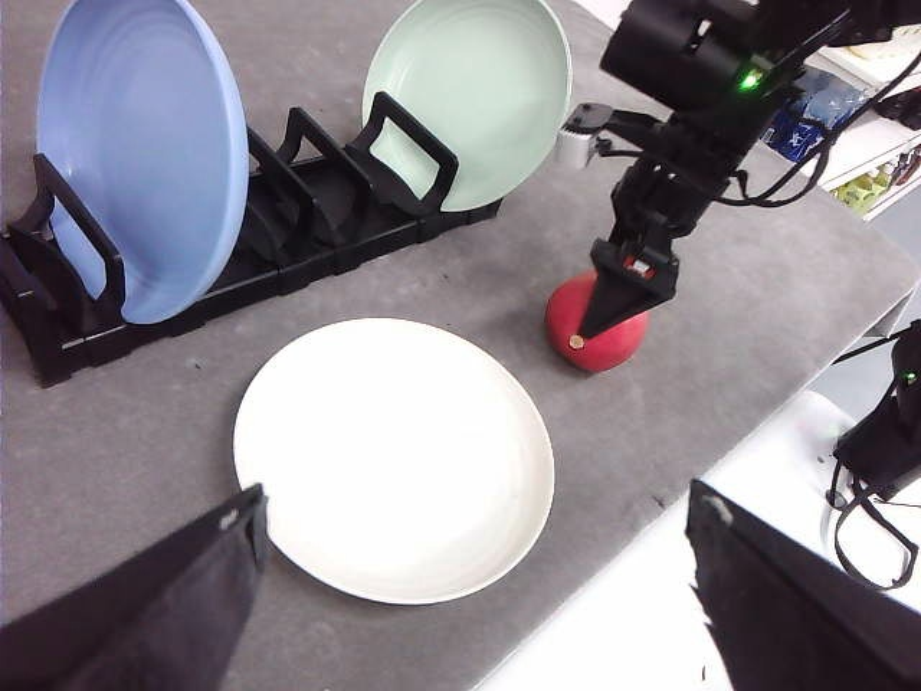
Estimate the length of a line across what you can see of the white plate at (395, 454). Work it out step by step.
Actual size: about 20.1 cm
Edges: (322, 327), (470, 593)
Size in the image = sqrt((470 - 322)^2 + (593 - 327)^2) = 304 px
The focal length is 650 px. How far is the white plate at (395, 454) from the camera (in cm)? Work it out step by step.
Depth = focal length * actual size / size in the image = 650 * 20.1 / 304 = 43.0 cm
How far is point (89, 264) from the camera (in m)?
0.427
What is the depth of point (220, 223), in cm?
36.2
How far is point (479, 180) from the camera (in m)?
0.575
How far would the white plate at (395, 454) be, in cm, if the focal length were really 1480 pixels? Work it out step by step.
Depth = focal length * actual size / size in the image = 1480 * 20.1 / 304 = 97.9 cm
